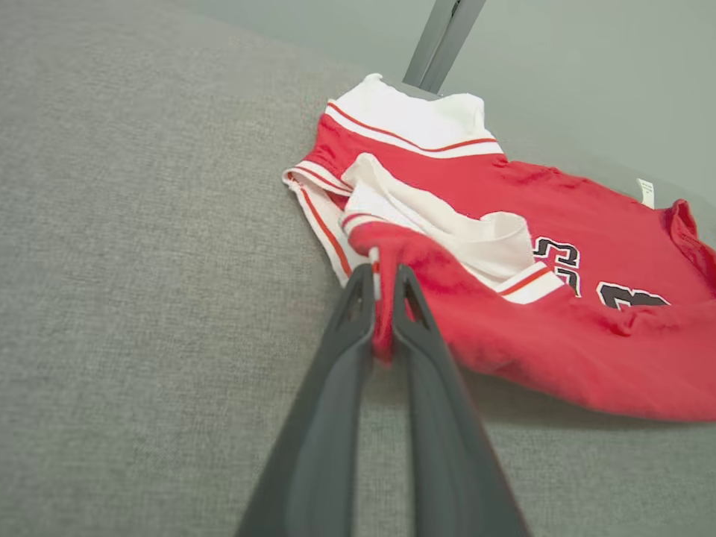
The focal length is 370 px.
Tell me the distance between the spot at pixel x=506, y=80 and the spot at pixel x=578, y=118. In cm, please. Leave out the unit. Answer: 19.5
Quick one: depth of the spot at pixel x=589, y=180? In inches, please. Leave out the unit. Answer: 13.5
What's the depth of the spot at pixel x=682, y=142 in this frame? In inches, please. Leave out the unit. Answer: 30.2
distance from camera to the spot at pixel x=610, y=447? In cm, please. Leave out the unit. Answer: 19.4
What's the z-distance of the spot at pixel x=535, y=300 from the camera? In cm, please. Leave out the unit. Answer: 20.7
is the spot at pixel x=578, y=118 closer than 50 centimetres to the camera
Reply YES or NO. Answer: NO
